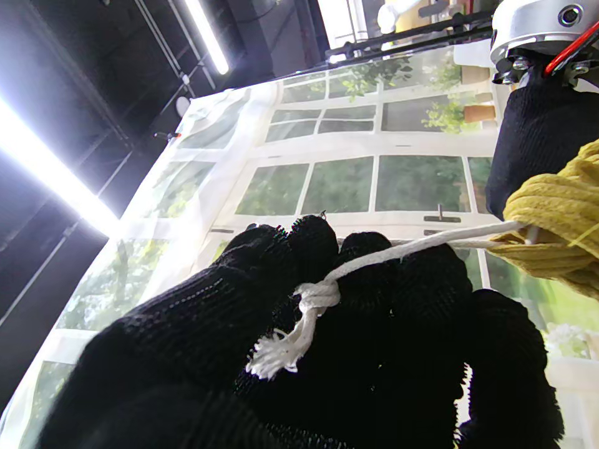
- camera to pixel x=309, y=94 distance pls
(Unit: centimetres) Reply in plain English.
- The camera's distance to pixel x=309, y=94 comes out to 105.0 centimeters.
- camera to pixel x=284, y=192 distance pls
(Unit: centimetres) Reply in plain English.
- The camera's distance to pixel x=284, y=192 comes out to 78.5 centimeters.
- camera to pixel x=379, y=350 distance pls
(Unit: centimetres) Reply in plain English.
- The camera's distance to pixel x=379, y=350 comes out to 10.3 centimeters.
